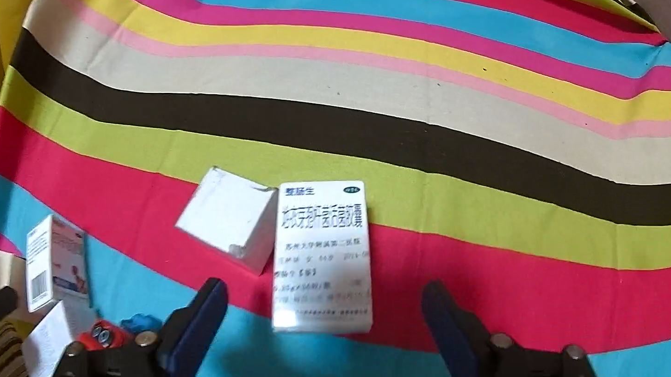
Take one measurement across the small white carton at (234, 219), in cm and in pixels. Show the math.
Real size ≈ 3.8 cm
Endpoints: (217, 249), (257, 183)
Apparent size = √((257 - 217)² + (249 - 183)²) = 77 px
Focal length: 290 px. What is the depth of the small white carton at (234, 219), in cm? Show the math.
Distance = focal length × real size / apparent size = 290 × 3.8 / 77 = 14.3 cm
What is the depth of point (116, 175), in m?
0.20
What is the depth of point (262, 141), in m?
0.20
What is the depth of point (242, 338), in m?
0.14
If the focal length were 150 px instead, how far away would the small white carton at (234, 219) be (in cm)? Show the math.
Distance = focal length × real size / apparent size = 150 × 3.8 / 77 = 7.4 cm
